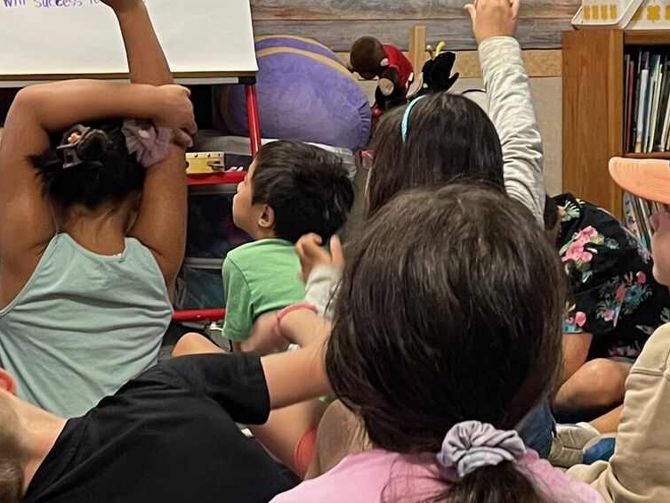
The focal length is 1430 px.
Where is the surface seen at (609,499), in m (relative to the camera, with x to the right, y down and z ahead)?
(0.29, 0.26, 1.53)

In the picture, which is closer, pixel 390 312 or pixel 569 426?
pixel 390 312

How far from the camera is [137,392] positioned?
139 centimetres

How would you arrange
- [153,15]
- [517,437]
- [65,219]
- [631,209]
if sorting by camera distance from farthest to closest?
[631,209] → [153,15] → [65,219] → [517,437]

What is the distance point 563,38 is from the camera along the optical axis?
4326 millimetres

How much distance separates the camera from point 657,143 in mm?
4265

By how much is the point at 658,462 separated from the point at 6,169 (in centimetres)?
95

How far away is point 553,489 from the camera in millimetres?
1112

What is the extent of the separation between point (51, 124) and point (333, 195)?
48cm

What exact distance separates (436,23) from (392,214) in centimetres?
321

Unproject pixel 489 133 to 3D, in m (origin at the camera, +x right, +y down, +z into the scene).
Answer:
(0.21, -0.16, 1.91)

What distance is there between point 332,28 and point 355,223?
208 centimetres

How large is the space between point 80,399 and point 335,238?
41 centimetres

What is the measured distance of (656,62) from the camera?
424cm

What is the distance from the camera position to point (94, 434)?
4.43ft

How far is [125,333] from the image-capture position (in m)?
2.02

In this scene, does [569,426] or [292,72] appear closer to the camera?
[569,426]

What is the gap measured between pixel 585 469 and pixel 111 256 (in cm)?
70

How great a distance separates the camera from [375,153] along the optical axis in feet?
6.58

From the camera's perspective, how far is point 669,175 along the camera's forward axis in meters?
1.77

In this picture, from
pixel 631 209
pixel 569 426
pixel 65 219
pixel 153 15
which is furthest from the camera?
pixel 631 209

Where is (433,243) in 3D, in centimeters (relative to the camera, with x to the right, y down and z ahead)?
(8, -1, 112)

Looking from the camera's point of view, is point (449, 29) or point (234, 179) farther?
point (449, 29)
